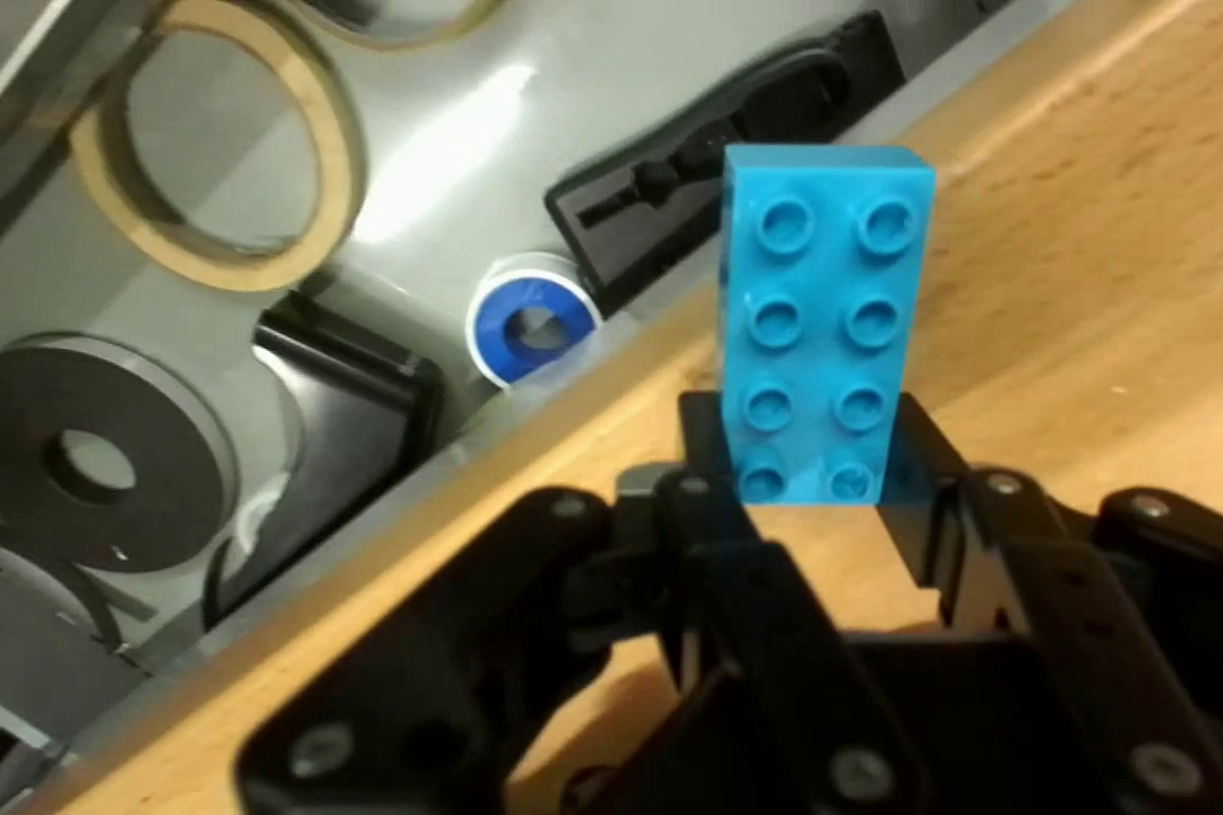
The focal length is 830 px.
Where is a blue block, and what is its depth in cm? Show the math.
Pixel: (821, 316)
Endpoints: (818, 505), (831, 146)
Size in the image = √((831 - 818)² + (505 - 146)²) = 359 px
Real size ≈ 6.6 cm
Depth = focal length · real size / size in the image = 830 · 6.6 / 359 = 15.3 cm
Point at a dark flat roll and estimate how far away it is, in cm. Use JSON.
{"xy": [9, 442], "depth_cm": 38.1}
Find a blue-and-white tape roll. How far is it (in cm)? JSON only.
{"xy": [496, 331], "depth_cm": 31.3}
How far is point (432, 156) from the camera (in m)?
0.315
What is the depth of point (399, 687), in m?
0.085
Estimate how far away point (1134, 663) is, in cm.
8.0
